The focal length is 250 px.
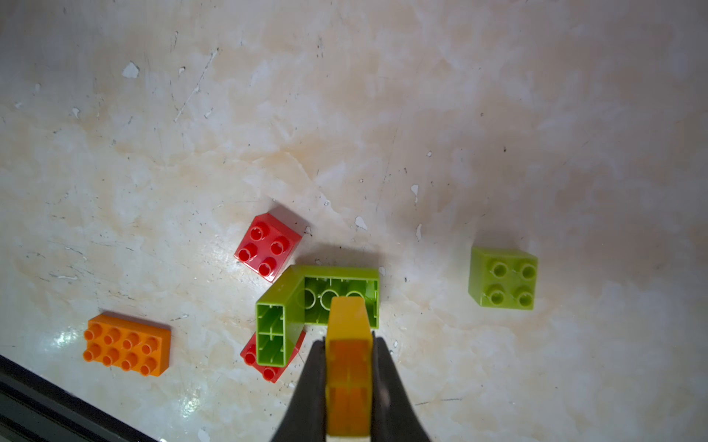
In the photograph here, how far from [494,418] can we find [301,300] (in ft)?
0.551

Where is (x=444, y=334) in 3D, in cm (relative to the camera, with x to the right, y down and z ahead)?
(7.3, 8.3, 18.1)

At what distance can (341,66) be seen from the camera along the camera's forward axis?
0.169m

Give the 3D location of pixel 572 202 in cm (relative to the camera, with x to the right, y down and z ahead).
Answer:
(15.1, -0.6, 16.4)

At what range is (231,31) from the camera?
0.571 feet

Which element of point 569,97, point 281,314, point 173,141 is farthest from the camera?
point 173,141

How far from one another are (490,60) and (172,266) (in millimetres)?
268

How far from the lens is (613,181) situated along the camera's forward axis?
0.161 metres

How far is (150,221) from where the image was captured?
0.634 feet

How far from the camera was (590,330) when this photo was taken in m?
0.171

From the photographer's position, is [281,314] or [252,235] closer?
[281,314]

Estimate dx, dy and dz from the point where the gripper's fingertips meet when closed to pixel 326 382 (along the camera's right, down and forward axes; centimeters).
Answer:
(-0.6, -0.6, -2.5)

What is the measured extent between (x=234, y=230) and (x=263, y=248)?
0.037 m

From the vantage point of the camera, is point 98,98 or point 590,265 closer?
point 590,265

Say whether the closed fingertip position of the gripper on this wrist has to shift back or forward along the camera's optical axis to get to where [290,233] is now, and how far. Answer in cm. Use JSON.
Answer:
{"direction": "forward", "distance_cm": 7.8}

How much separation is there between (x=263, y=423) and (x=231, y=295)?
0.102 meters

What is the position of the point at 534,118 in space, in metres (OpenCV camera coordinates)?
(0.123, -0.057, 0.162)

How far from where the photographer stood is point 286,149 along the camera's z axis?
0.178 meters

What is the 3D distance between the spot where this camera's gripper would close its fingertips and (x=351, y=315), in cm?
1.3

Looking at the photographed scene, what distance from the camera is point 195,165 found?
0.609ft

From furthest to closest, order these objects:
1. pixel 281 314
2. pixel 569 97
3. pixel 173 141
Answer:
pixel 173 141
pixel 569 97
pixel 281 314

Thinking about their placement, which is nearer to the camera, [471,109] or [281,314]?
[281,314]

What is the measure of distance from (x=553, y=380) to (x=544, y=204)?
118 millimetres

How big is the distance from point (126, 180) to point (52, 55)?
104 mm

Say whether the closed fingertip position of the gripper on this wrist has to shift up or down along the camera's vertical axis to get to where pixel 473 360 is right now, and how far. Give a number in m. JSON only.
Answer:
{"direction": "down", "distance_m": 0.050}

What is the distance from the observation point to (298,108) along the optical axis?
17.5 cm

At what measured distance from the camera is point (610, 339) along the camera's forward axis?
170mm
